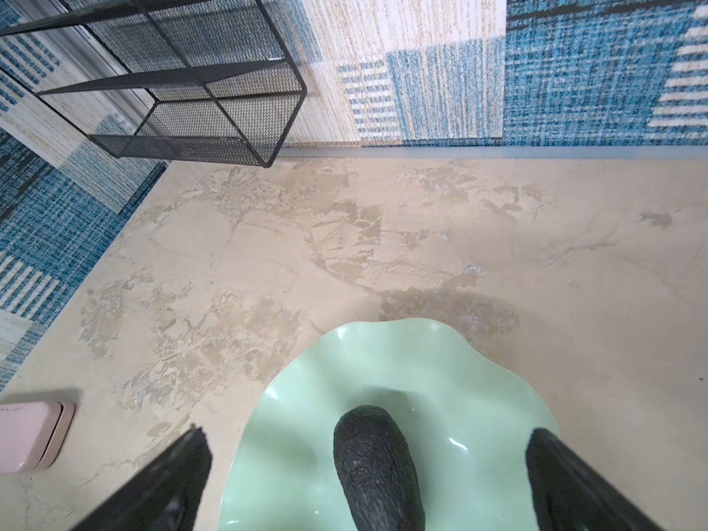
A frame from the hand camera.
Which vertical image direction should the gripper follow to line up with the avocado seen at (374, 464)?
Down
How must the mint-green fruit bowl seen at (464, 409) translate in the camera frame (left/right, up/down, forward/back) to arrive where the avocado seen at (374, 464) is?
Left: 6.7 cm, down: 2.4 cm, back: 2.3 cm
